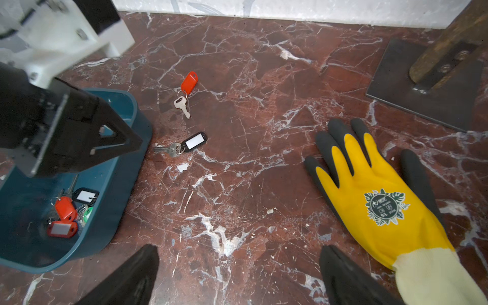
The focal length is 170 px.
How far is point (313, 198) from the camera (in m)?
0.249
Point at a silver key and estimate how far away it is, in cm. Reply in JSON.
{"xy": [180, 103], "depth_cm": 33.9}
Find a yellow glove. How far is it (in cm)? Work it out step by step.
Location: (382, 212)
Endpoints: (340, 218), (421, 167)
Apparent span = √((421 - 340)² + (218 - 167)²) = 96 px
Real span ≈ 12.7 cm
Depth = focal length · real span / apparent span = 170 · 12.7 / 96 = 22.5 cm
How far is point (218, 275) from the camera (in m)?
0.228
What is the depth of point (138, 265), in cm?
7.8
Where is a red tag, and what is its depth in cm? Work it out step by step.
Location: (190, 80)
Endpoints: (183, 91), (195, 73)
Apparent span = √((195 - 183)² + (91 - 73)²) = 22 px
Real span ≈ 4.4 cm
Depth = focal length · real span / apparent span = 170 · 4.4 / 22 = 34.0 cm
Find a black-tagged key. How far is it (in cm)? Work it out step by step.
Location: (197, 140)
Endpoints: (180, 149), (206, 135)
Apparent span = √((206 - 180)² + (149 - 135)²) = 30 px
Real span ≈ 5.0 cm
Depth = focal length · real span / apparent span = 170 · 5.0 / 30 = 28.3 cm
